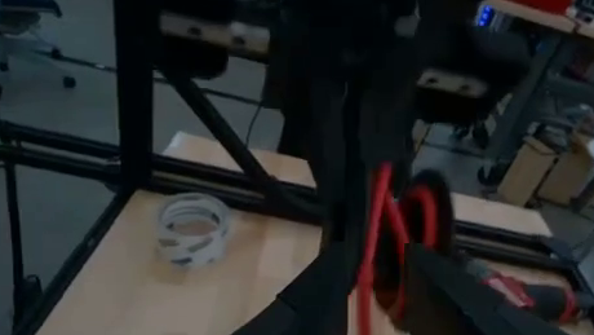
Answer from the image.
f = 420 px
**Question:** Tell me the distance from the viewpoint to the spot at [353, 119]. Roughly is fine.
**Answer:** ~19 cm

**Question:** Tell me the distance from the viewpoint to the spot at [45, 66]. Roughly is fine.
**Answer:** ~258 cm

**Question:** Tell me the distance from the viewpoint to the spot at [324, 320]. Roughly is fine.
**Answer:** ~6 cm

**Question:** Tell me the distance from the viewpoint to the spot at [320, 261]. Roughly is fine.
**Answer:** ~9 cm

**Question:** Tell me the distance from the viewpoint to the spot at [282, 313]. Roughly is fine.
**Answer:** ~7 cm

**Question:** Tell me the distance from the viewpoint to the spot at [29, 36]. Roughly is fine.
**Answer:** ~244 cm

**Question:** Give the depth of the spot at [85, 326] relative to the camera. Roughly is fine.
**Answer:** ~46 cm

